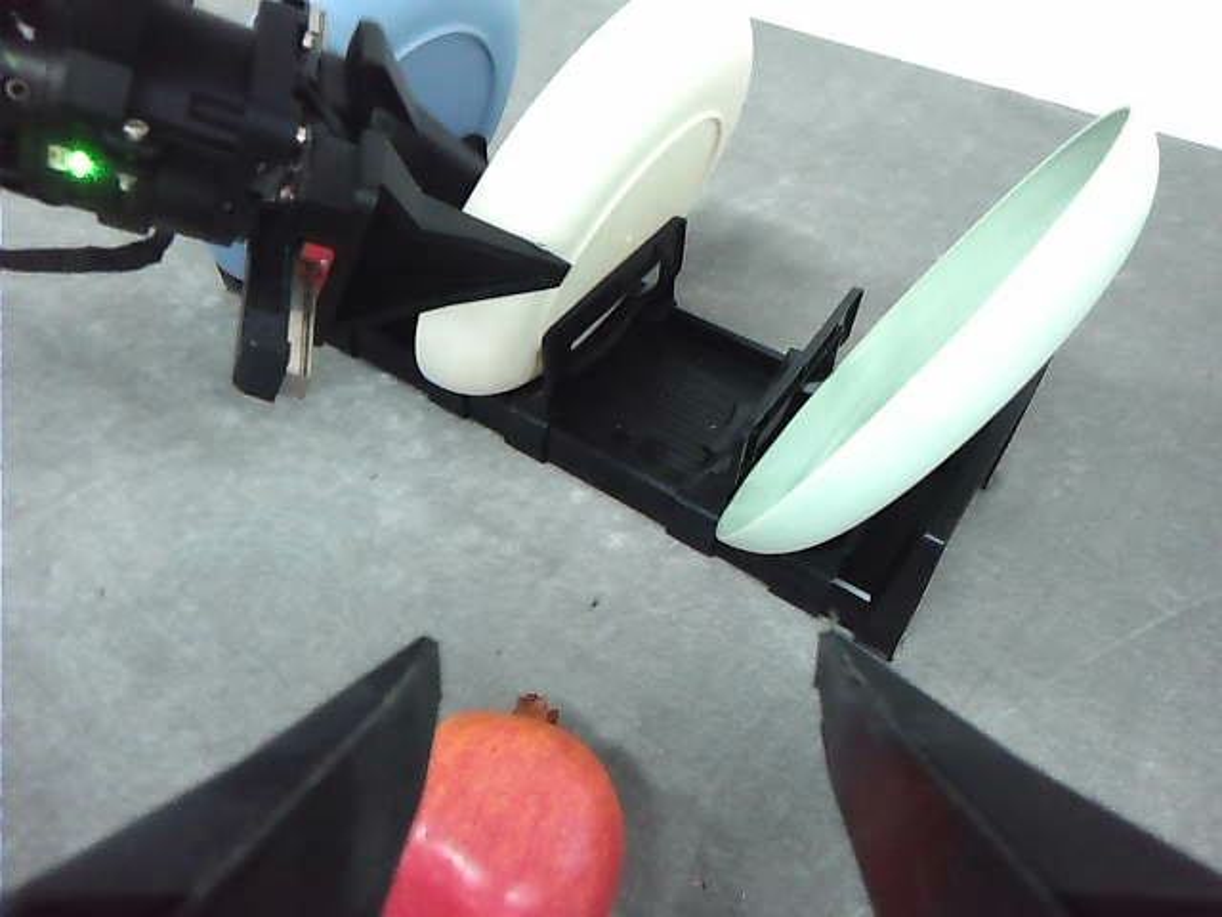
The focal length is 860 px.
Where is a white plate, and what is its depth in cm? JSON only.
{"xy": [978, 325], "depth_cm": 22.0}
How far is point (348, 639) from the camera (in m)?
0.345
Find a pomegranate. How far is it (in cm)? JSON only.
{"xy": [516, 835], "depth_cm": 23.1}
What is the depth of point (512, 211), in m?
0.281
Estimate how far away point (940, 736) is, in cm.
9.4
